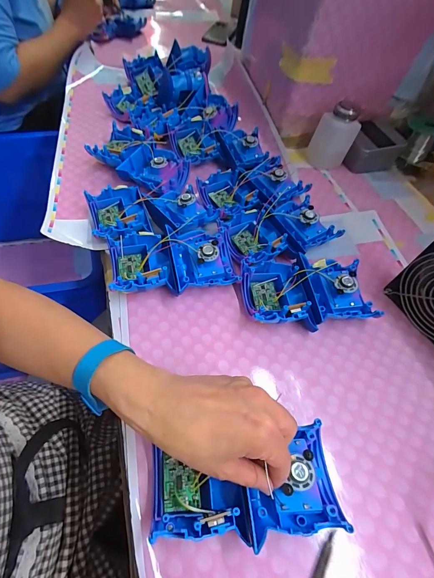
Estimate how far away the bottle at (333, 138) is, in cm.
53.6
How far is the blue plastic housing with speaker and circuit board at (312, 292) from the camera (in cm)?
38.1
